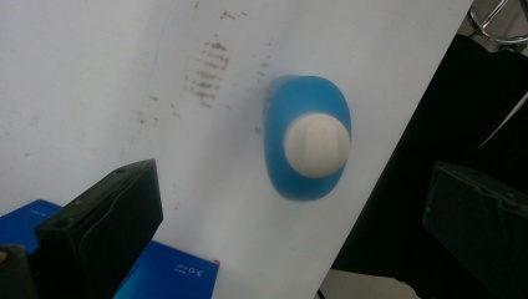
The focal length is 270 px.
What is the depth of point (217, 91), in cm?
31.2
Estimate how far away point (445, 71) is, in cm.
40.4
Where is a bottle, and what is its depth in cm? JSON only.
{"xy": [278, 155], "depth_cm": 15.3}
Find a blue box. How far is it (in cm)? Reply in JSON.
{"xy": [168, 274], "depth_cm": 31.5}
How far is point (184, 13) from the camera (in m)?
0.292
